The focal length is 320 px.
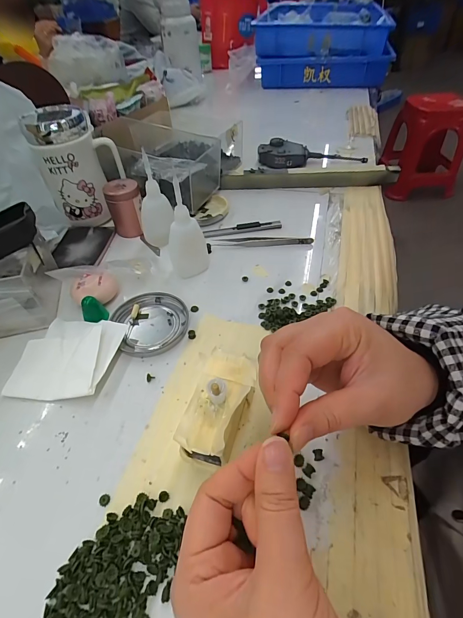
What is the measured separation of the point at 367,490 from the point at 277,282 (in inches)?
8.61

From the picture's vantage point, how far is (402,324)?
0.734 feet

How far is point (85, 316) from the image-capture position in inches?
13.13

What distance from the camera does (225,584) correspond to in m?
0.136

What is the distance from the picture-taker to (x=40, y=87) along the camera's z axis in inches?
17.91

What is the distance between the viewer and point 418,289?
1.719 m

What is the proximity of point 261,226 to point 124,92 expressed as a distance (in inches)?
15.60

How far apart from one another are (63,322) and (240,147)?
43.5 cm

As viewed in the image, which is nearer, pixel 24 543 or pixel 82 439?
pixel 24 543

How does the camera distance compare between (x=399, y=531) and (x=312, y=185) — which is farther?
(x=312, y=185)

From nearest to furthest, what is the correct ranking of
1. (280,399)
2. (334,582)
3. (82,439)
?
(280,399), (334,582), (82,439)

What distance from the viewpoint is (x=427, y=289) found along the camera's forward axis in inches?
67.25

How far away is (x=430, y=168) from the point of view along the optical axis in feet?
6.344

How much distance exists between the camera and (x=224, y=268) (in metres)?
0.393

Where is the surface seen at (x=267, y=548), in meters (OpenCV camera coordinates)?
(0.015, 0.097, 0.130)

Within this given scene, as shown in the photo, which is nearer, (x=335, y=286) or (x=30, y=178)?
(x=335, y=286)

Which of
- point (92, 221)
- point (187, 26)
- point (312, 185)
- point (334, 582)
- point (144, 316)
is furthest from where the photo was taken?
point (187, 26)

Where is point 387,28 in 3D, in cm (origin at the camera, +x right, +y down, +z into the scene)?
(38.7, -69.8, 80.4)

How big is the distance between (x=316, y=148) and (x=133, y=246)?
2.911ft

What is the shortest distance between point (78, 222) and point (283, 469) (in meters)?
0.433

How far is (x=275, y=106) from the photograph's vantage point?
958 millimetres

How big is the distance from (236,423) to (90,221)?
0.356 metres

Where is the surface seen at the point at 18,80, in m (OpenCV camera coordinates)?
(-0.292, -0.312, 0.443)
